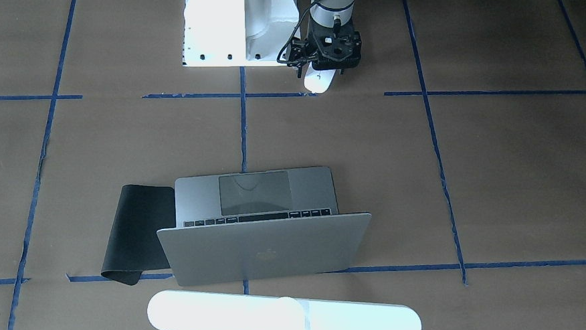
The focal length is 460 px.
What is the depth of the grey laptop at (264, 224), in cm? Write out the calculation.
Real span: about 21.6 cm
Edges: (259, 170), (269, 278)
Apparent span = sqrt((269 - 259)^2 + (278 - 170)^2) = 108 px
Depth = focal length * real span / apparent span = 460 * 21.6 / 108 = 92.0 cm
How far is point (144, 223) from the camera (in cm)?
85.8
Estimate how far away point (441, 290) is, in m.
0.840
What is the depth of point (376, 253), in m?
0.861
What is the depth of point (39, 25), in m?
1.059
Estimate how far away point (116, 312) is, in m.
0.797
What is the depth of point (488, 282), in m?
0.848
